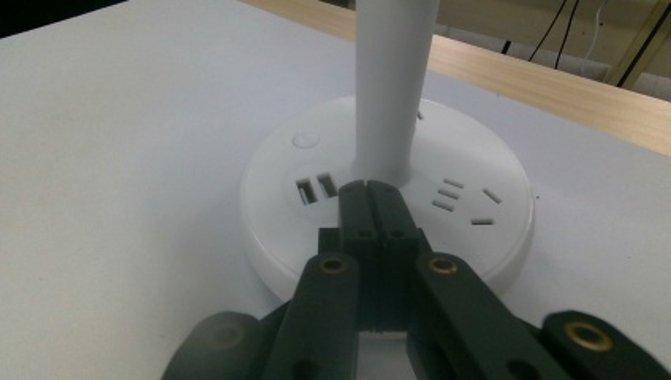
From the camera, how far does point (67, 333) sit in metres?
0.128

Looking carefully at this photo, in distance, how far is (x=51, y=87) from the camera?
0.254 m

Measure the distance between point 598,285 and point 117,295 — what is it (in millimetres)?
190

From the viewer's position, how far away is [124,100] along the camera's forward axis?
0.780 feet

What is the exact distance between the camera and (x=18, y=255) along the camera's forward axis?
0.153 meters

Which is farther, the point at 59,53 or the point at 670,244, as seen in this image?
the point at 59,53

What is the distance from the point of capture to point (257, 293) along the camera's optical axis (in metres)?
0.136

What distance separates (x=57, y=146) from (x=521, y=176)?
0.251m

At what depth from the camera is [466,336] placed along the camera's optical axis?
5.1 cm

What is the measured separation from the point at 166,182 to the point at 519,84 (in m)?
0.265

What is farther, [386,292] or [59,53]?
[59,53]

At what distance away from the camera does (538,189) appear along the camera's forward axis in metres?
0.167

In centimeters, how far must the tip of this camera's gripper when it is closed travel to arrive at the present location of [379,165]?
1.7

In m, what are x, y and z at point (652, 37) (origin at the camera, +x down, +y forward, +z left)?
(-0.439, 0.989, -0.916)

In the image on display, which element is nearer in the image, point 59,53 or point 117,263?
point 117,263

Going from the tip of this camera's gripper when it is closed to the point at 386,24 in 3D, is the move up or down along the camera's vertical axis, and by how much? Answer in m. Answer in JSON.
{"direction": "up", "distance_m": 0.049}

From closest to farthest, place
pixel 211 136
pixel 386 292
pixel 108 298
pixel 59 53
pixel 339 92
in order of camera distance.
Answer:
pixel 386 292 < pixel 108 298 < pixel 211 136 < pixel 339 92 < pixel 59 53

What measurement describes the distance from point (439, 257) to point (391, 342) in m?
0.046

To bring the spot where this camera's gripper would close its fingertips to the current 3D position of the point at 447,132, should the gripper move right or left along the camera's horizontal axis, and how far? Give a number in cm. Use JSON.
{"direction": "right", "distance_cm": 4.1}

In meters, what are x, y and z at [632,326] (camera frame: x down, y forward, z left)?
(0.049, 0.122, -0.106)

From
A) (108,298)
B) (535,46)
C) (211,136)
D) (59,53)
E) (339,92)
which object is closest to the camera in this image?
(108,298)

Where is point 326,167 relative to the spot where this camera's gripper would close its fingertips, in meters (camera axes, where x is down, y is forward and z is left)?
(-0.016, 0.028, 0.012)

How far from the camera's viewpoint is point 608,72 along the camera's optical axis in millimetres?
1106

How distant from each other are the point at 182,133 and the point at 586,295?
21.8 cm

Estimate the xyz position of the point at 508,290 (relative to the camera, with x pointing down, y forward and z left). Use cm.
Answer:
(3.9, 13.3, -6.7)

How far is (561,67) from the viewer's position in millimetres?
1173

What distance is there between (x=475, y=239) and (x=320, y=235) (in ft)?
0.186
